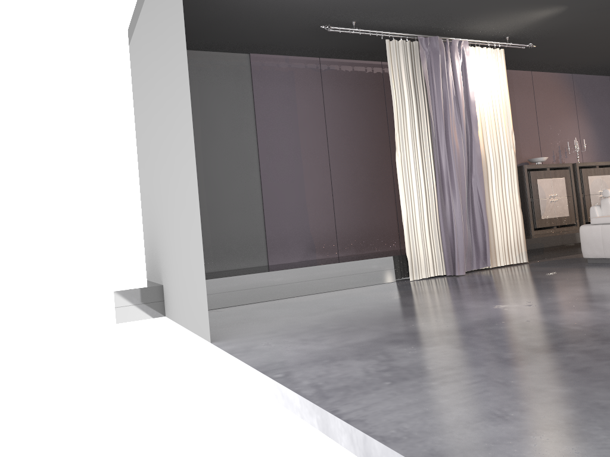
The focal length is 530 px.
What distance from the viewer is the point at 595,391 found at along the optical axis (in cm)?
196

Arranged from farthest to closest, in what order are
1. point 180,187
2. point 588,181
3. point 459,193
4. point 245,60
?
point 588,181
point 245,60
point 459,193
point 180,187

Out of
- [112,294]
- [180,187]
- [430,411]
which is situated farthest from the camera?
[112,294]

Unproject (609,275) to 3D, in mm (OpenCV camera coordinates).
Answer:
(2880, 695, 4997)

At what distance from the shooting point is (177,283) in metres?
4.41

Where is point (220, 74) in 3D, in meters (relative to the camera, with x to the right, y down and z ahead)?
(-1.05, -1.59, 6.55)

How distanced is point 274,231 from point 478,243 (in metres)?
2.51

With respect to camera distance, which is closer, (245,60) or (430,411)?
(430,411)

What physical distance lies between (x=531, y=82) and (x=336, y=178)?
4.15 m

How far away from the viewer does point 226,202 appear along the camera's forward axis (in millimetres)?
6432

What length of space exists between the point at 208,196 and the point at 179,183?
2228 mm

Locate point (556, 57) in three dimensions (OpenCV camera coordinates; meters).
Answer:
(3.90, -2.25, 8.17)

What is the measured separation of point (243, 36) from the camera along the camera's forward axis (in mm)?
6125

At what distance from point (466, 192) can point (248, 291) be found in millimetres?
2962

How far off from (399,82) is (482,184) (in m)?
1.61

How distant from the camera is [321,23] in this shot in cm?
595

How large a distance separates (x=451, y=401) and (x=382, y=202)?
215 inches

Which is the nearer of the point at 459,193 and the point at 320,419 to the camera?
the point at 320,419

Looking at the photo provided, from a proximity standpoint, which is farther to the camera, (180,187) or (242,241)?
(242,241)

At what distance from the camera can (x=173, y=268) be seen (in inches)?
178

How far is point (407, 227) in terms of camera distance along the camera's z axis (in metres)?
6.10

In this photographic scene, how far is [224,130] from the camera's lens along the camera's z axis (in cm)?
650

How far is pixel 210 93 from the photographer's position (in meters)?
6.47
